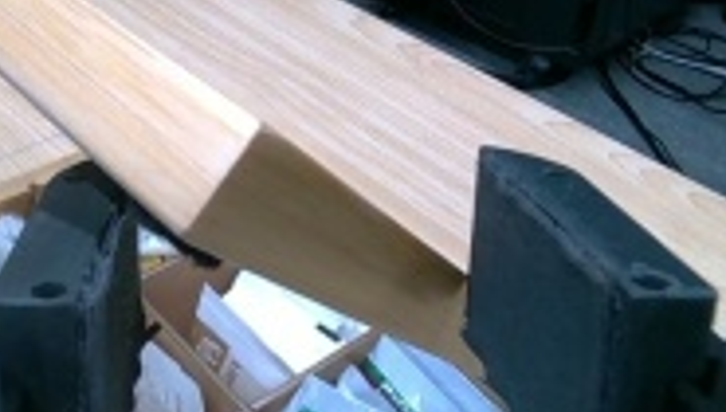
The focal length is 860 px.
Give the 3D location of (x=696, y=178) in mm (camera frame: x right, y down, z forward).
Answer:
(610, -55, 1696)

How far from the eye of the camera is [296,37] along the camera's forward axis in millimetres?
597

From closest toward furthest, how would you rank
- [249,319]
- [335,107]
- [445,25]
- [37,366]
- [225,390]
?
[37,366] → [225,390] → [249,319] → [335,107] → [445,25]

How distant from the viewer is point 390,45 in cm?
59.8

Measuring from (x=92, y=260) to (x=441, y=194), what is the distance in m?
0.404

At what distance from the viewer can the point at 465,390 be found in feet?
0.896

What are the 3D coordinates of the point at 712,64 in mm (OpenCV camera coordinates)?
(767, -320, 2021)

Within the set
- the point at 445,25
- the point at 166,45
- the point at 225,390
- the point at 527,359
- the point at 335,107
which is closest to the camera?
the point at 527,359

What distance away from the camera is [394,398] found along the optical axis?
273 millimetres

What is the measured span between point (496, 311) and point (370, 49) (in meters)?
0.508

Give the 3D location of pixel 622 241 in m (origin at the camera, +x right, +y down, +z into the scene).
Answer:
(0.023, 0.003, 0.083)

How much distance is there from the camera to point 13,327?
68 mm

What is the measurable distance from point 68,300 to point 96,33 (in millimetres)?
32

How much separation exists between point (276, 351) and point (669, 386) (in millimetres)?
211

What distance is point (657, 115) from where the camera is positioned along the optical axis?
1856mm

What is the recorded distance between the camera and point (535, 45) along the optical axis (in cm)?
180.2

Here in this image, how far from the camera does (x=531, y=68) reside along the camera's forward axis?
1.867 meters

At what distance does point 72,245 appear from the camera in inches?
3.07

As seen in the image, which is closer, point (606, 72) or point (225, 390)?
point (225, 390)

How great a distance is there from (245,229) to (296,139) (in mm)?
421

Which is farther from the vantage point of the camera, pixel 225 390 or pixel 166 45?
pixel 166 45

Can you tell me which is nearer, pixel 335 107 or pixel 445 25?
pixel 335 107

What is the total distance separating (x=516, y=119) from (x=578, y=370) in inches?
18.41
